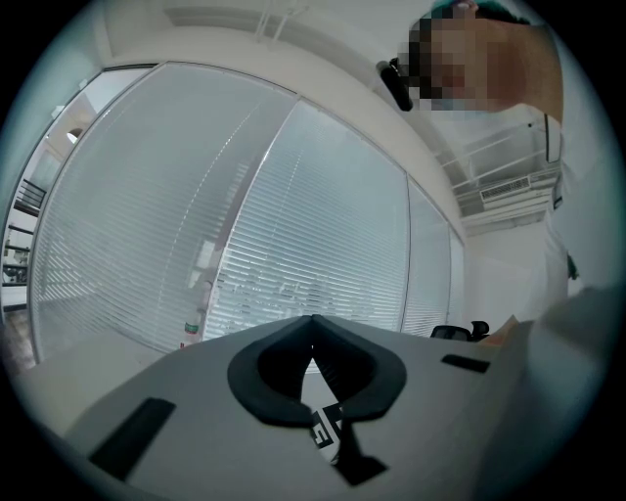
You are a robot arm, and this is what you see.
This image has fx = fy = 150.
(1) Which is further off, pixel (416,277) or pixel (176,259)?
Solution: Pixel (416,277) is further.
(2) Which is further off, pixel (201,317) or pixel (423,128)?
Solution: Pixel (423,128) is further.
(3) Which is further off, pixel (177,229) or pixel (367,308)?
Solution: Pixel (367,308) is further.
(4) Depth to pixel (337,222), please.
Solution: About 75cm from the camera.
